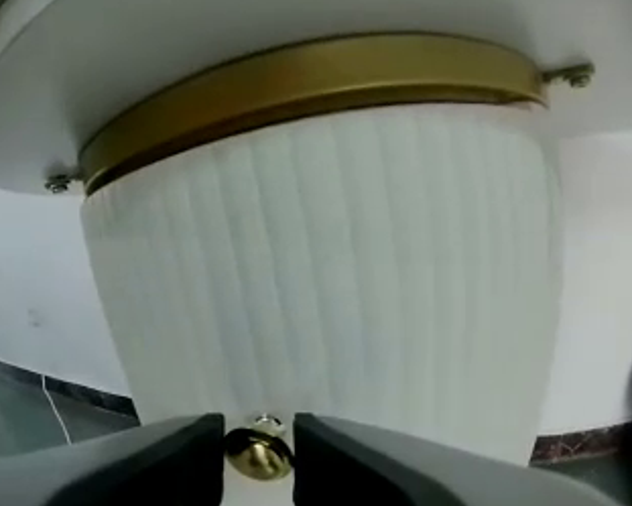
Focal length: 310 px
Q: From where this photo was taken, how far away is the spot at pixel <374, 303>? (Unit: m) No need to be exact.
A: 0.11
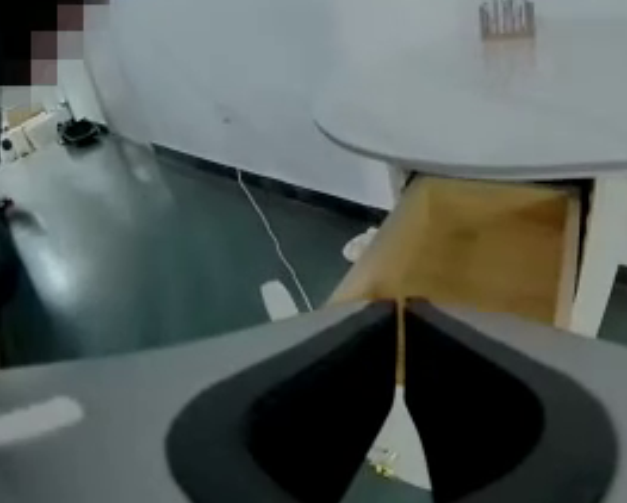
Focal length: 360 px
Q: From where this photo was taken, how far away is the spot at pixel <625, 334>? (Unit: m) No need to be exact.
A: 0.87
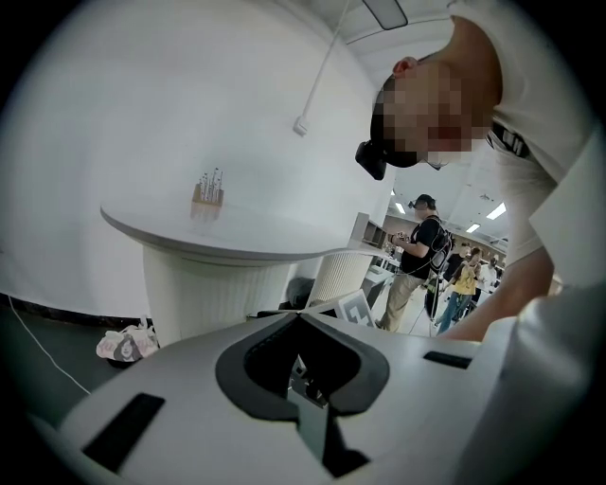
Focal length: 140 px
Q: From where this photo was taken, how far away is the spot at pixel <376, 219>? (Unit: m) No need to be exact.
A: 1.83
